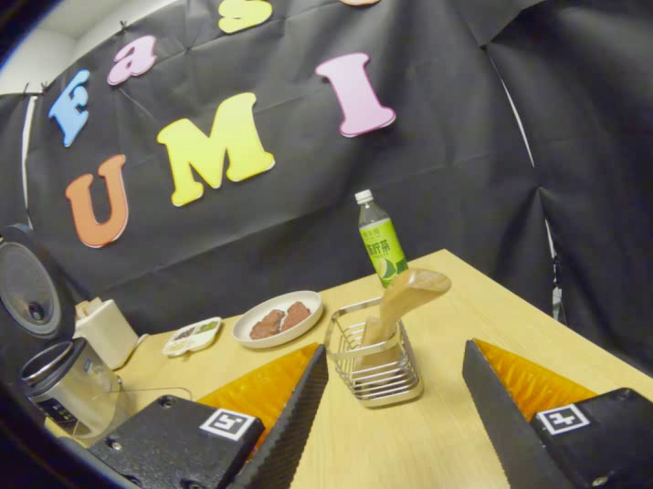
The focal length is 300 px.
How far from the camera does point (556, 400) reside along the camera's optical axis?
6.8cm

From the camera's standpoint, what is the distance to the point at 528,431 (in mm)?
57

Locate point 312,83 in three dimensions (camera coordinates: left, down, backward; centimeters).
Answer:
(6.7, -54.4, -76.6)

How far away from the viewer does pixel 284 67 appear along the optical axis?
76.3 cm

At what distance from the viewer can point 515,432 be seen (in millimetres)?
63

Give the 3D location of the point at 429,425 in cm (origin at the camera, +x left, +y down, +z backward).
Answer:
(-8.7, 20.1, -22.0)

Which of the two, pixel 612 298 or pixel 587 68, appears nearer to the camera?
pixel 587 68

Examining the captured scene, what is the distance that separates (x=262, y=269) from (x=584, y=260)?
3.226 feet

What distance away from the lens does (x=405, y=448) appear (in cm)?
20.2

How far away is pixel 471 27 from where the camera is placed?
0.604 m

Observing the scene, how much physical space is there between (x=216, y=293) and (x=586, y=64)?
1239mm

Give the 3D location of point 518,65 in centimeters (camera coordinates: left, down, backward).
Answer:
(-50.3, -57.8, -54.1)

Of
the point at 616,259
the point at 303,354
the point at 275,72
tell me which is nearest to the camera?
the point at 303,354

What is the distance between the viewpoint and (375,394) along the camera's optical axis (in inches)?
10.66

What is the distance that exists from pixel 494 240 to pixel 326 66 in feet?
2.619

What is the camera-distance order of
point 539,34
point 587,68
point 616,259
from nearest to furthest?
1. point 587,68
2. point 539,34
3. point 616,259

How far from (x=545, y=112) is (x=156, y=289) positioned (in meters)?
1.324

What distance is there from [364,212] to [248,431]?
0.500 metres

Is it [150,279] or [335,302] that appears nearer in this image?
[335,302]

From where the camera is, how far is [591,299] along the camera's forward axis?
62.7cm

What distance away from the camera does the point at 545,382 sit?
3.19 inches

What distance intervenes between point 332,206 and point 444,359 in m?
0.606

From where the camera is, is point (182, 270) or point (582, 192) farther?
point (182, 270)
